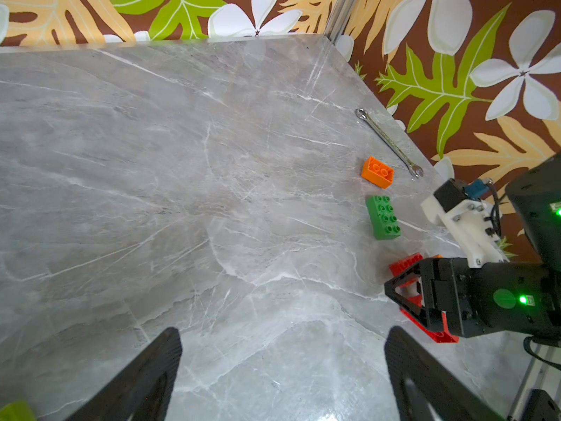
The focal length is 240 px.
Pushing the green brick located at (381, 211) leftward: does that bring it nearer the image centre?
yes
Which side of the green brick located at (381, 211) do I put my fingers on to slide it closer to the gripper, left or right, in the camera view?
right
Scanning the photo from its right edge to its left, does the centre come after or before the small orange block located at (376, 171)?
after
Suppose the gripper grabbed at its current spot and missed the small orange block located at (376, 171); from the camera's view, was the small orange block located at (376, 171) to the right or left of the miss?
right
